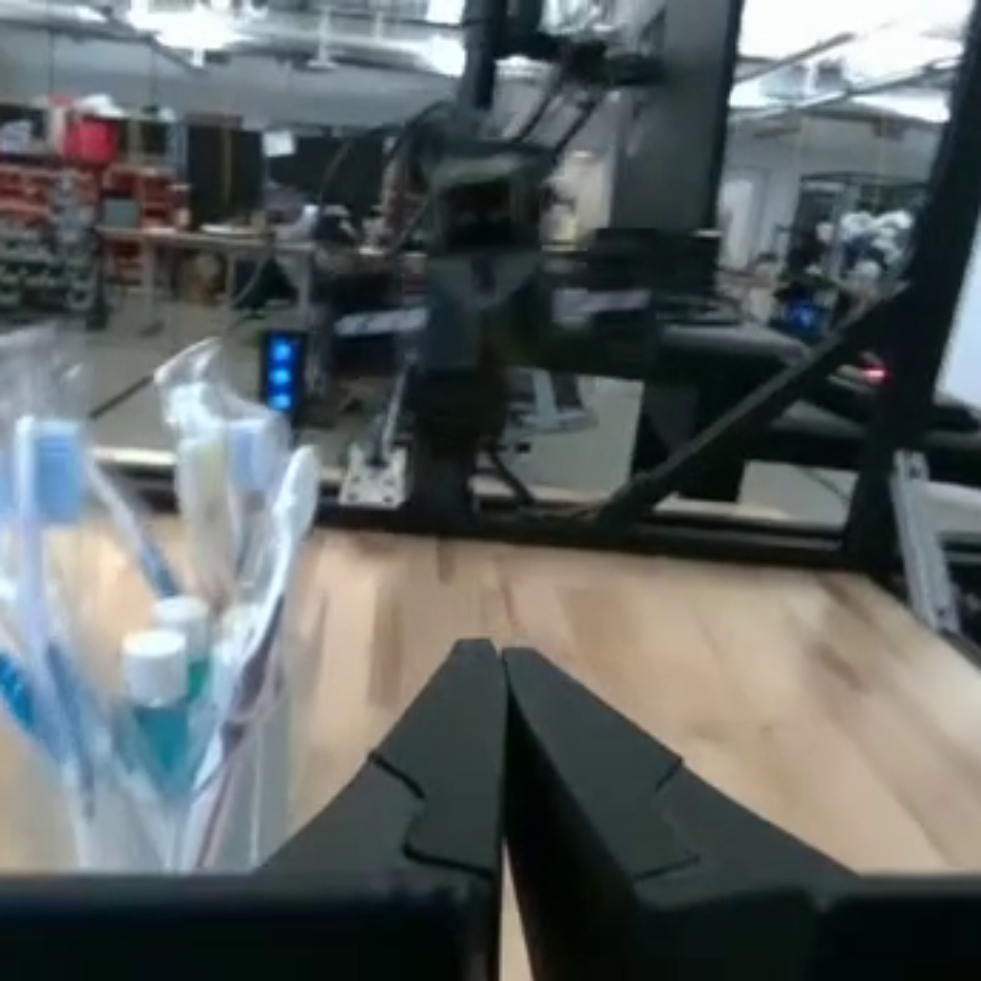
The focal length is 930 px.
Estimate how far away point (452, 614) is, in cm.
66.1
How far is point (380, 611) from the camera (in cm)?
65.7
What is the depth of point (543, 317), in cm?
53.4
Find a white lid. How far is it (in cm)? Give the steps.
Position in the image: (155, 668)
Opposite edges: (155, 631), (155, 702)
Apparent span = 702 - 631 = 71 px
Physical span ~ 2.7 cm
Depth = focal length * physical span / apparent span = 930 * 2.7 / 71 = 35.4 cm
